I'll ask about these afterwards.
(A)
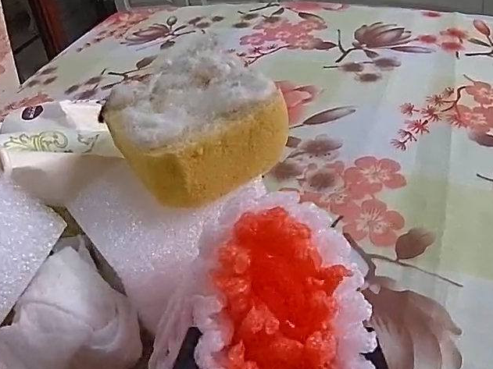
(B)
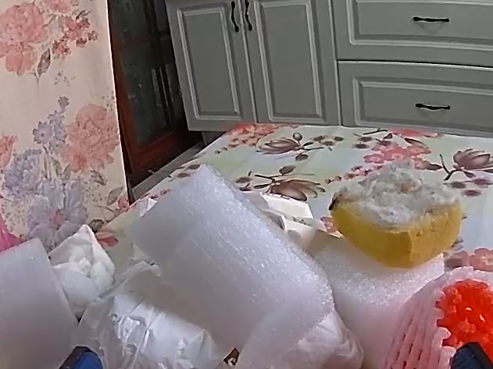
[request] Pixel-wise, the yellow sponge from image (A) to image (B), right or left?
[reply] right
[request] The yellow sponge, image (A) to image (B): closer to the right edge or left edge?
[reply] right edge
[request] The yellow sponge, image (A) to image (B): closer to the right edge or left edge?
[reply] right edge
